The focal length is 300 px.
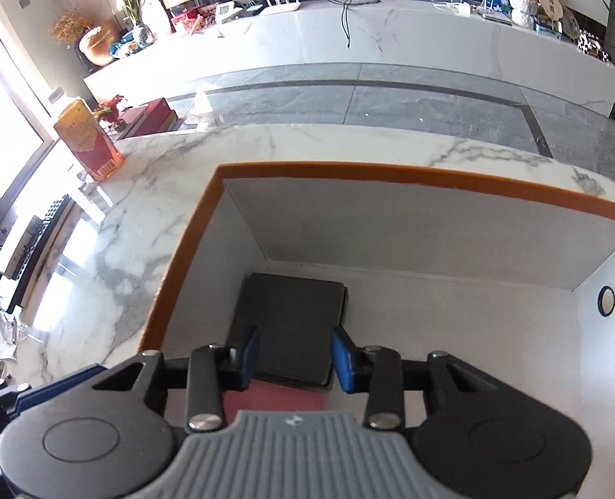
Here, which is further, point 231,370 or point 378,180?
point 378,180

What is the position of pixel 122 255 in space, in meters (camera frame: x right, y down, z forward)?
(-0.221, 0.006, 0.319)

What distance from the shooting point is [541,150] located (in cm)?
83.5

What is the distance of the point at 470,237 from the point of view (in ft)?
0.593

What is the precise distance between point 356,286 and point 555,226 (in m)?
0.160

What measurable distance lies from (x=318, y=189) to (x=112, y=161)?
41.6 centimetres

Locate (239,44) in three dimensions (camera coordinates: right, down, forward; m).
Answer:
(-0.352, -1.104, 1.345)

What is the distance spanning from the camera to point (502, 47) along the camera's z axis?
0.953 metres

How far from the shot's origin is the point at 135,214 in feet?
1.159

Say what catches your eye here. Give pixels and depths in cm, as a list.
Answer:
- dark grey flat case (293,313): 20.5 cm

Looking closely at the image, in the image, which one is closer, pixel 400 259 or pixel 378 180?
pixel 378 180

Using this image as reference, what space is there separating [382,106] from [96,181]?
1.021 m

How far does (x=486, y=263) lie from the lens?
0.201 metres

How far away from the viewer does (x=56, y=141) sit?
178.2cm

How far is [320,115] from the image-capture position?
109.8cm

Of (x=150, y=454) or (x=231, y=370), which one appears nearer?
(x=150, y=454)

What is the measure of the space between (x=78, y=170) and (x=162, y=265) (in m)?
0.315

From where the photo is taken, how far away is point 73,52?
142.8 cm
